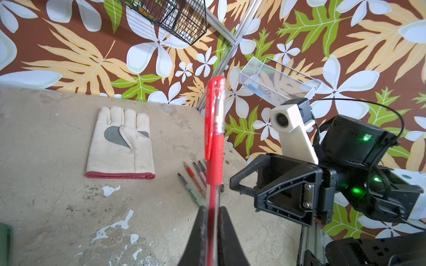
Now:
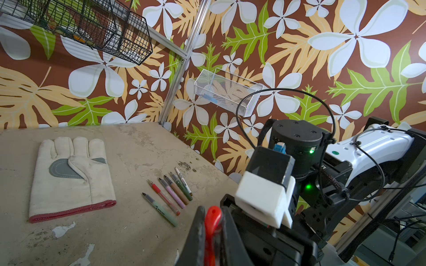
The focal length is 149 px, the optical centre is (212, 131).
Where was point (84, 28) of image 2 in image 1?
[147, 4]
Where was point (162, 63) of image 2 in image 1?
[209, 47]
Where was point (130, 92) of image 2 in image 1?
[176, 74]
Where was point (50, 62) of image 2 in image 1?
[115, 36]
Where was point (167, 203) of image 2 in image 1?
[200, 189]
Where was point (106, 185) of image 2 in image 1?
[148, 158]
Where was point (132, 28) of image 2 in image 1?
[188, 7]
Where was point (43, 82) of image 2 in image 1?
[107, 54]
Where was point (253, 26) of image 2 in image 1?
[322, 10]
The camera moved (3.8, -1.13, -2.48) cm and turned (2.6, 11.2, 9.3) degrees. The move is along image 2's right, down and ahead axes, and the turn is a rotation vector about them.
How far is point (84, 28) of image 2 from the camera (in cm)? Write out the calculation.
In image 1: (147, 4)
Lens distortion: small, but non-square pixels can throw off triangulation
Estimated depth ≈ 42.3 cm
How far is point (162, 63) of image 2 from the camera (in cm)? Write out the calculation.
In image 1: (209, 47)
Lens distortion: small, but non-square pixels can throw off triangulation
Estimated depth ≈ 72.5 cm
